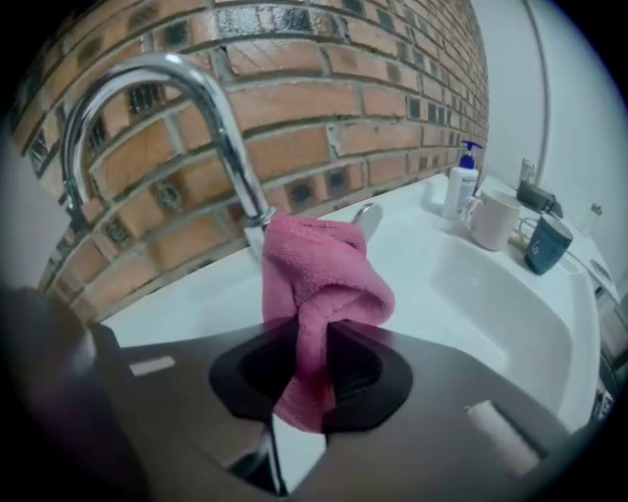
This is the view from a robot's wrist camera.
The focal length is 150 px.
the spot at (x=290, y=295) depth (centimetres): 9.6
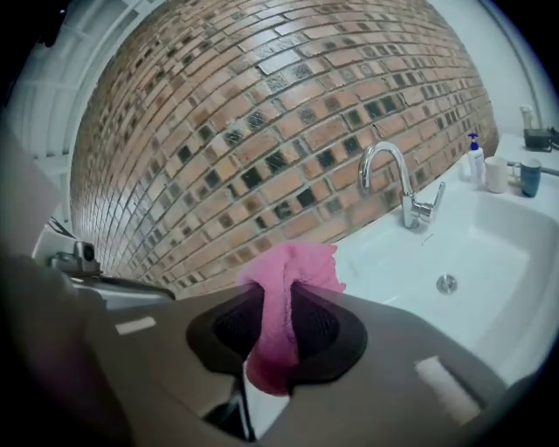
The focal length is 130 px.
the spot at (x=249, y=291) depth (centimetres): 8.6
